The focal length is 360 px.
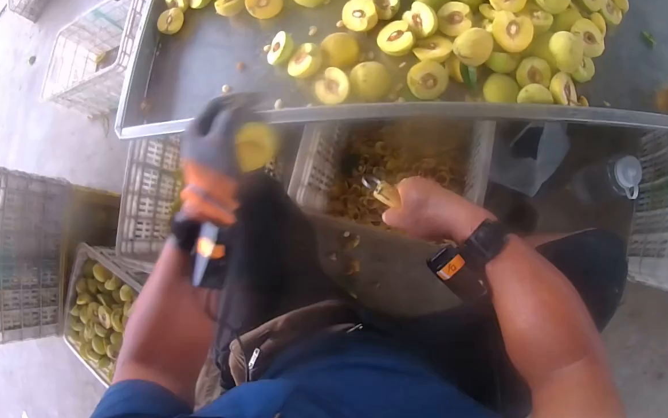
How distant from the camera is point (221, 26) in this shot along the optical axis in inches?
24.55

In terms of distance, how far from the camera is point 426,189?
0.444 meters

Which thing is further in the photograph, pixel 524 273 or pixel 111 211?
pixel 111 211

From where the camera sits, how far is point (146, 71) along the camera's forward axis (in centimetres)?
61.5

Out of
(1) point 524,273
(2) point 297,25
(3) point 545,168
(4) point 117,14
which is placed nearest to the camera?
(1) point 524,273

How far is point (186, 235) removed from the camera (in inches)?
13.91

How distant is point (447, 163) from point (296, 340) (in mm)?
583

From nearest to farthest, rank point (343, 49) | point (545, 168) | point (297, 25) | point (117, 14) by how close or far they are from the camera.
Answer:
point (343, 49)
point (297, 25)
point (545, 168)
point (117, 14)

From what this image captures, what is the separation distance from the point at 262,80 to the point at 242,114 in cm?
25.9

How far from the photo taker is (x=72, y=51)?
3.568 ft

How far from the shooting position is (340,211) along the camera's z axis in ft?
2.953

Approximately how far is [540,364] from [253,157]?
385 mm

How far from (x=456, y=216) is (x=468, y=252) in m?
0.046

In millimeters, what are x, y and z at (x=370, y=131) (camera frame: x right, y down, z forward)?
(100, -208, 937)

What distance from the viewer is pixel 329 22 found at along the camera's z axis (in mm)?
584

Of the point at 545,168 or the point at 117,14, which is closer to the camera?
the point at 545,168

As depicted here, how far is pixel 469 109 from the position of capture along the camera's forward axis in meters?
0.446

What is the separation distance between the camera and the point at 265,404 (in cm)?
23.5

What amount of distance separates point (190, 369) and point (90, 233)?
2.766 feet

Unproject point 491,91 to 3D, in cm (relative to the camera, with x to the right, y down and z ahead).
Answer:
(24.0, -17.3, 47.4)

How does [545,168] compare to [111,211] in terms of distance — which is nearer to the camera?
[545,168]

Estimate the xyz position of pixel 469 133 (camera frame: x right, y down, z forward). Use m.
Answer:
(0.372, -0.201, 0.906)

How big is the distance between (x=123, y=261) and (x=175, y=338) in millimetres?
537
